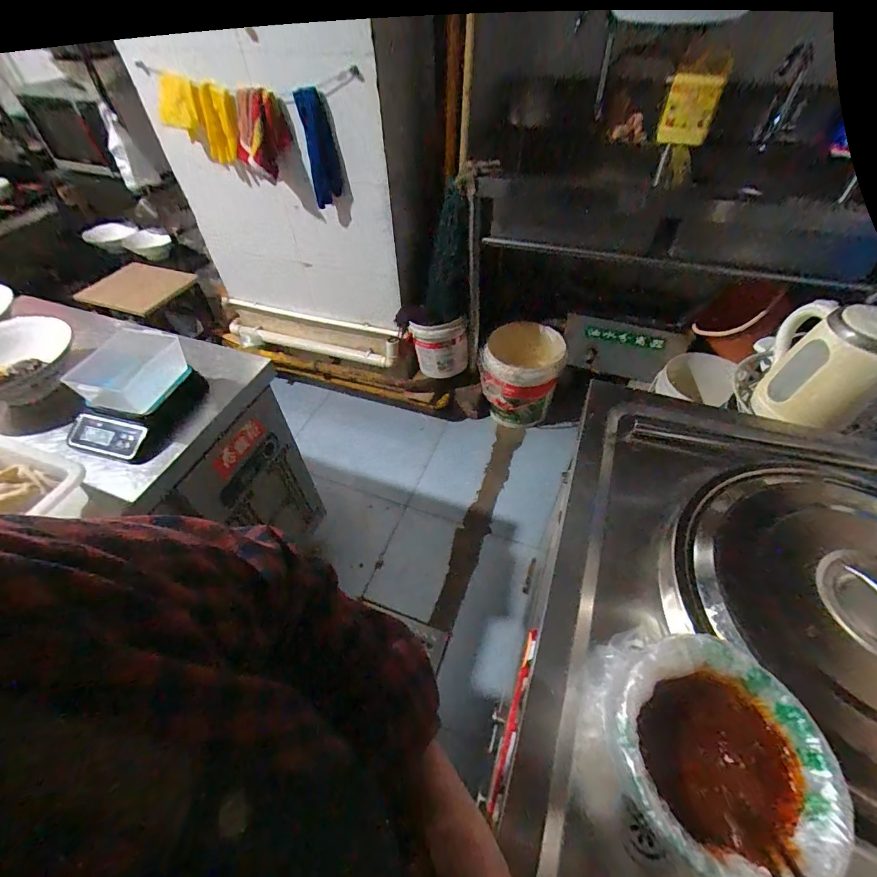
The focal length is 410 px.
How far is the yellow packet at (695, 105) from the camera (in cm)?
124.5
